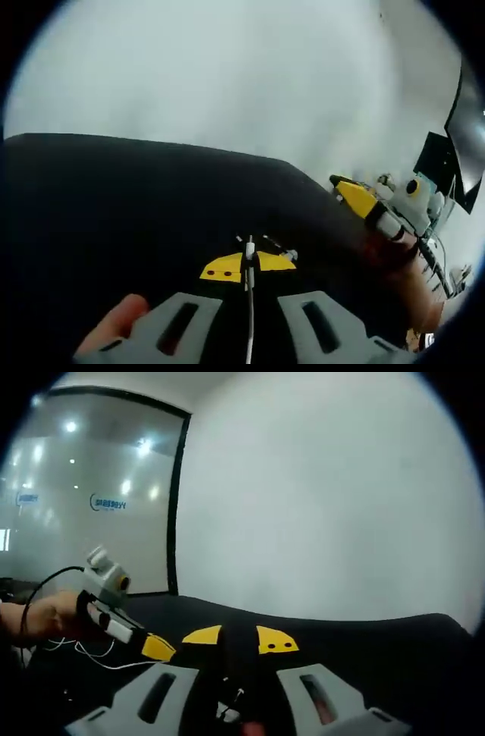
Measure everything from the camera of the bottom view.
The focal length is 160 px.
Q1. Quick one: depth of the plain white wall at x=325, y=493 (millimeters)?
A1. 402

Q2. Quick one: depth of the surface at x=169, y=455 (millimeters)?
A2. 962

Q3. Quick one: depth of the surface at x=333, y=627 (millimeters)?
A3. 325

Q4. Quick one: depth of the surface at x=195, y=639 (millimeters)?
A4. 83

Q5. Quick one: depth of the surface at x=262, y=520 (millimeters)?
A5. 549

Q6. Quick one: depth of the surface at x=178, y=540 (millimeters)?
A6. 936

